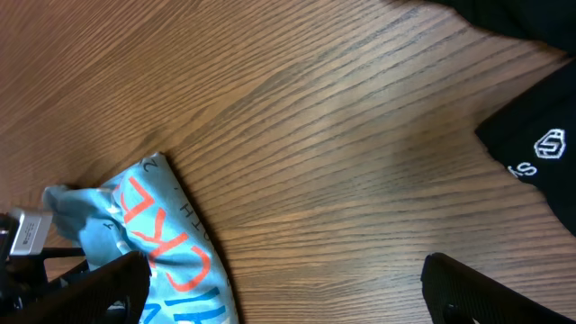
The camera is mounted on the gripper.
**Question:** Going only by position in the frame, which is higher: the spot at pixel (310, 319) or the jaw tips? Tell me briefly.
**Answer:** The jaw tips are higher in the frame.

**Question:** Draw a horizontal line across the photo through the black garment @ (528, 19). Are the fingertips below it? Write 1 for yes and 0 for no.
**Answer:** 1.

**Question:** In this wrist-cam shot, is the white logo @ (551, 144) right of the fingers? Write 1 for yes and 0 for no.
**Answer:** 1

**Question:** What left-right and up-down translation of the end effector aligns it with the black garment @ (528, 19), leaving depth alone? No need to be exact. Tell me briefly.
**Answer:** Translate 14 centimetres right and 8 centimetres up.

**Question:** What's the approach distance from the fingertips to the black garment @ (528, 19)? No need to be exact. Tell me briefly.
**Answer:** Approx. 11 centimetres.

